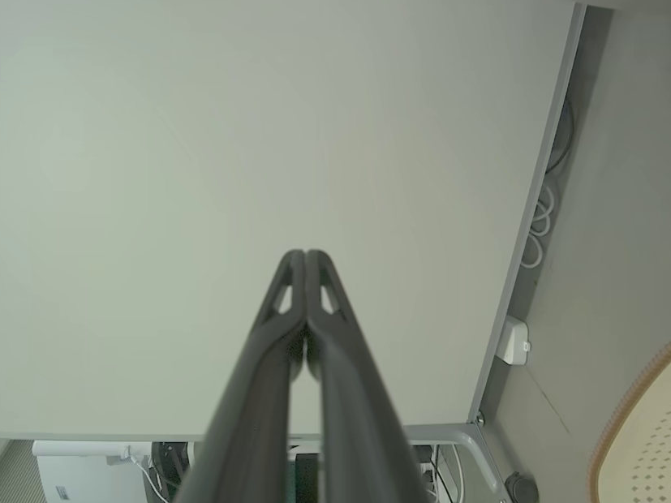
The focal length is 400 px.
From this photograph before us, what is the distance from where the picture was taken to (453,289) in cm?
79.2

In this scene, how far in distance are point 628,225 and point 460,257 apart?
26.0 cm

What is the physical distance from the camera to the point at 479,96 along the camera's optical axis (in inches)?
24.84

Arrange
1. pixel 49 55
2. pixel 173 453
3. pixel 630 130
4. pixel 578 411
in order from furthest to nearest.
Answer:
pixel 173 453 → pixel 578 411 → pixel 630 130 → pixel 49 55

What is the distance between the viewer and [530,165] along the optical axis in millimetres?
694

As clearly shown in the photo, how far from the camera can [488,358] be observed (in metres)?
0.885

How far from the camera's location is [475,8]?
0.574 metres

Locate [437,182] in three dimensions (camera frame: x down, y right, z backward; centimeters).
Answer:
(-11.9, 17.3, -68.8)

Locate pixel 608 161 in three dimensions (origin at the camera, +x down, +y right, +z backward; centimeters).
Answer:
(-14.3, 43.2, -64.4)

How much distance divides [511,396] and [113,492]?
102.2cm

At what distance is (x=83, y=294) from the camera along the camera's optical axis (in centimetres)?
70.3

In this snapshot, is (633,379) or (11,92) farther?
(633,379)

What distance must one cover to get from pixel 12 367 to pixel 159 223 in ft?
1.535

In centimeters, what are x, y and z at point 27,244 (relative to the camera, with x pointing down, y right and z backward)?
(-1.2, -53.6, -64.8)

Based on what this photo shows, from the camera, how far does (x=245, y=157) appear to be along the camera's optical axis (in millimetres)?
630

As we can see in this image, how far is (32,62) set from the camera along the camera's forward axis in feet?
1.735

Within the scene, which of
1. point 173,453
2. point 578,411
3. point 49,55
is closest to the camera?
point 49,55

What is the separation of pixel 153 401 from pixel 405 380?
21.63 inches

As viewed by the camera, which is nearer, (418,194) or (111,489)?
(418,194)

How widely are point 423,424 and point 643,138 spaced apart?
2.390 feet

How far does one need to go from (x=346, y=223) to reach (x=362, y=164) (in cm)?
10.8

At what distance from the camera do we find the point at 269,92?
590 millimetres

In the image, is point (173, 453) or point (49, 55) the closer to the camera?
point (49, 55)
